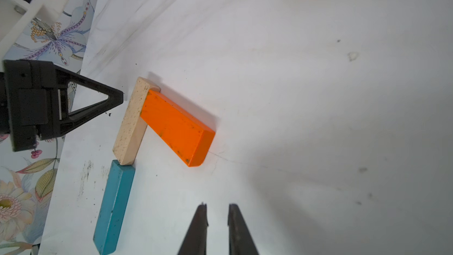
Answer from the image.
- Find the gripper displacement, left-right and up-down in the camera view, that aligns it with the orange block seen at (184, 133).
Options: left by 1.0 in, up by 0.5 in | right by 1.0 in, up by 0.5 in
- left by 1.0 in, up by 0.5 in
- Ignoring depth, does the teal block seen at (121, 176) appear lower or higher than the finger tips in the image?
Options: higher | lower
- higher
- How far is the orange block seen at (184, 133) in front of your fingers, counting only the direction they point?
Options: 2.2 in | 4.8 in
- 2.2 in
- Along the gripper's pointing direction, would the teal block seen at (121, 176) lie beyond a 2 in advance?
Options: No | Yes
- Yes
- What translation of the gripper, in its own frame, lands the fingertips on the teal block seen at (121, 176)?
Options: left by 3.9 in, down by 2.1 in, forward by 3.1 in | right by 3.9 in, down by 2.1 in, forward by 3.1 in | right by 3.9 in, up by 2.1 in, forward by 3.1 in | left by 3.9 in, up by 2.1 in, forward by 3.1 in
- left by 3.9 in, down by 2.1 in, forward by 3.1 in
